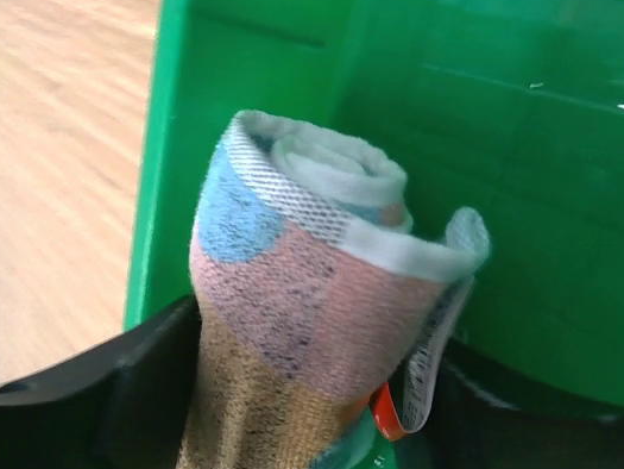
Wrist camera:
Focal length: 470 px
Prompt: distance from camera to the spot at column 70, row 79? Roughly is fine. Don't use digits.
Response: eleven inches

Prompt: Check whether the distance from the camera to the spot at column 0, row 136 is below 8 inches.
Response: no

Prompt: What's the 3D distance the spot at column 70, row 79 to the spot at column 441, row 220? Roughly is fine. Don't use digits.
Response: ten inches

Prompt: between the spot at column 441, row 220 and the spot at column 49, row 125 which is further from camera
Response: the spot at column 49, row 125

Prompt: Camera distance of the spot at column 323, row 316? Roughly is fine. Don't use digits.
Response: three inches

